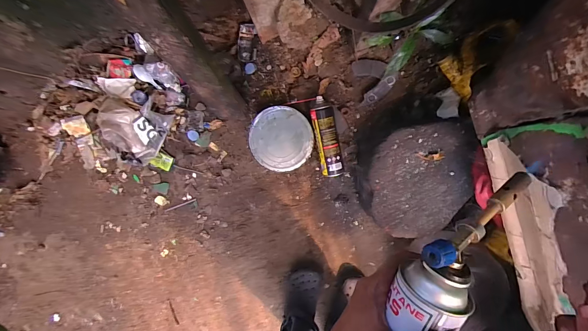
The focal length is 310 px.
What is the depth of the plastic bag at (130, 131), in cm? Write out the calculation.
Edge pixels: (99, 107), (164, 141)
Actual size: about 22.4 cm
Size in pixels = sqrt((164 - 99)^2 + (141 - 107)^2) = 73 px
Distance from the camera = focal length * actual size / size in pixels = 310 * 22.4 / 73 = 95.1 cm
